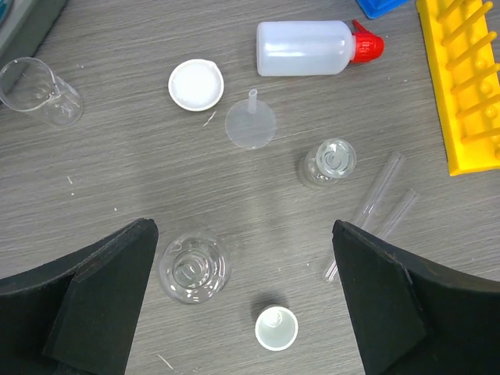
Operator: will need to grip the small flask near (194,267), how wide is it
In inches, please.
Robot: 2.8
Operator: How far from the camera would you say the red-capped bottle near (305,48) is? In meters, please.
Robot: 0.343
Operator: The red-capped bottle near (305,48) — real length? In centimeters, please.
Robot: 15.1
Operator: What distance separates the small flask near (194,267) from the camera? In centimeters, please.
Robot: 30.6
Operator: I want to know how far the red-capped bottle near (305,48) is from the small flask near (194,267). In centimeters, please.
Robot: 26.6
